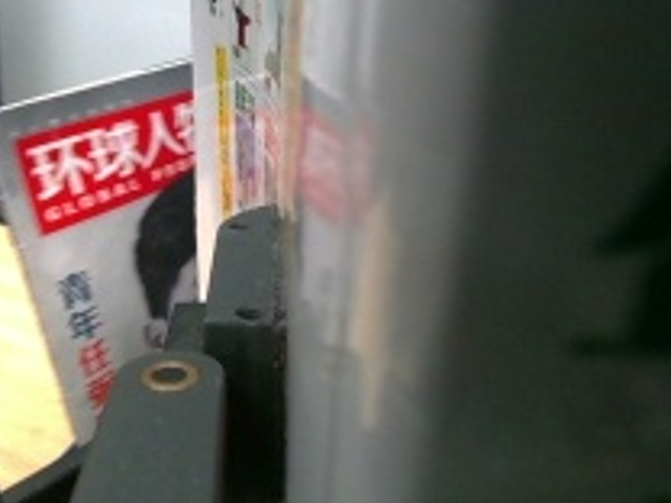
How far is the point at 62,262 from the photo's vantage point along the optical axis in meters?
0.340

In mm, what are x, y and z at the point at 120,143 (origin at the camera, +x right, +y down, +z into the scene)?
(-113, -57, 359)

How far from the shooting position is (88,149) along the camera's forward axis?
34.5cm

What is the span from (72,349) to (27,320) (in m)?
0.288

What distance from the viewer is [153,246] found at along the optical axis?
0.384 metres

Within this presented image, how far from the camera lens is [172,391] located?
0.259 ft

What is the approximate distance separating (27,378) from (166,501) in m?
0.534

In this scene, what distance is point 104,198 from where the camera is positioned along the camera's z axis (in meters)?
0.355

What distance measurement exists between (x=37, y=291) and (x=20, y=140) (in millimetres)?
74

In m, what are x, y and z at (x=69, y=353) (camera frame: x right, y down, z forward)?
(-0.136, 0.052, 0.350)

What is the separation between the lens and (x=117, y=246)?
0.364 m

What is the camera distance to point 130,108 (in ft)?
1.186

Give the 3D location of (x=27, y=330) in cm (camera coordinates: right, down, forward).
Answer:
(-26.8, 6.9, 59.1)

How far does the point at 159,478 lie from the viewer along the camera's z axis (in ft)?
0.217

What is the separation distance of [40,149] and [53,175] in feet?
0.046

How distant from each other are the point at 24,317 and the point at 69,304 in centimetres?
29.7

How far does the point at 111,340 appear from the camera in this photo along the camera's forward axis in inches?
14.52
